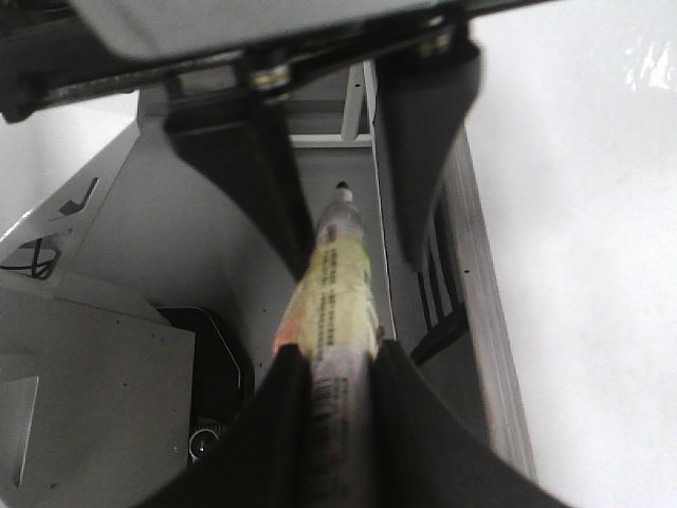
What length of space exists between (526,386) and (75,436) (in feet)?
1.673

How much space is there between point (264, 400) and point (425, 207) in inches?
3.05

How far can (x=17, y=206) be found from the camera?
0.442 meters

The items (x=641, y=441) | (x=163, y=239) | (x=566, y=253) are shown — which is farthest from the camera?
(x=163, y=239)

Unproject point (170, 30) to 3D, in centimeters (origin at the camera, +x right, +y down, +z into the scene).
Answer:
(-2.0, -2.5, 6.1)

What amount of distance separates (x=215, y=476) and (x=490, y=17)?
34.2cm

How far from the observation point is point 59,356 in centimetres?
56.6

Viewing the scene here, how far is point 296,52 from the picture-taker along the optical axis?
4.53 inches

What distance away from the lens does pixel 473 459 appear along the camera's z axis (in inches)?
2.80

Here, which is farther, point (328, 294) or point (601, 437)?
point (601, 437)

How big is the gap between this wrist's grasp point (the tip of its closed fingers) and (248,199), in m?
0.054

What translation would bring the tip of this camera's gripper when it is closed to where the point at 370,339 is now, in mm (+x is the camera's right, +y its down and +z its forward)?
(6, -9, 3)

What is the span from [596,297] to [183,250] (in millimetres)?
1033

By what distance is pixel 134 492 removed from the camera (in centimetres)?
65.9

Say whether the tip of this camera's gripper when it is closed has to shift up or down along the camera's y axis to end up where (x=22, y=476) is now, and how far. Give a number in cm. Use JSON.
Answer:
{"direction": "down", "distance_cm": 18.9}

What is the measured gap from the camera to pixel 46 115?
45.0 centimetres

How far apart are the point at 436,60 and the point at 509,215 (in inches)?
7.77

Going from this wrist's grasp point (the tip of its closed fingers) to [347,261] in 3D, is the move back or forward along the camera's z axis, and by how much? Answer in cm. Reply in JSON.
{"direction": "forward", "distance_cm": 2.1}

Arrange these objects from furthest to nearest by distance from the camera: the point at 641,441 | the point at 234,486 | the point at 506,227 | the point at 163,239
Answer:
the point at 163,239 > the point at 506,227 > the point at 641,441 > the point at 234,486

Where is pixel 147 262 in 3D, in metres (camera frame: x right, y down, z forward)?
(-0.430, 0.044, 1.146)

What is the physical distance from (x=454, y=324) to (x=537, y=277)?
17.7 cm

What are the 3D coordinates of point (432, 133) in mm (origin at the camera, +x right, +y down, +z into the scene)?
(22, -27, 126)

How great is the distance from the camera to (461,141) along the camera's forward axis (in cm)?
32.7

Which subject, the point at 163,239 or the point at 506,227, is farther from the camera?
the point at 163,239

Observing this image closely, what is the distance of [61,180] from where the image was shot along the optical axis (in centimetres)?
44.3

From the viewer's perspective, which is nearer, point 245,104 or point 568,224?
point 245,104

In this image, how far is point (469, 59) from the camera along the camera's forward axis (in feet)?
0.367
